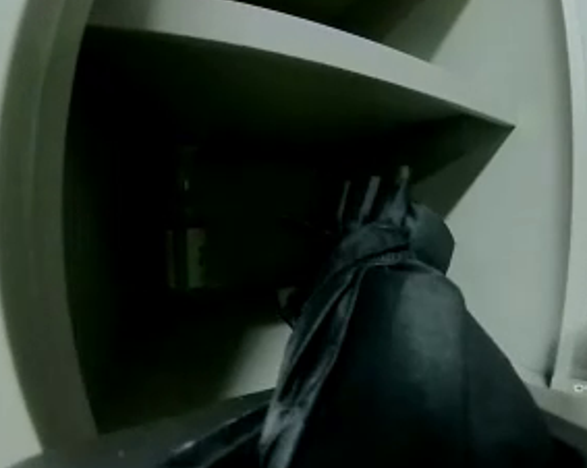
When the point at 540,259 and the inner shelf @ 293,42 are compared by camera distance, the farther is the point at 540,259.
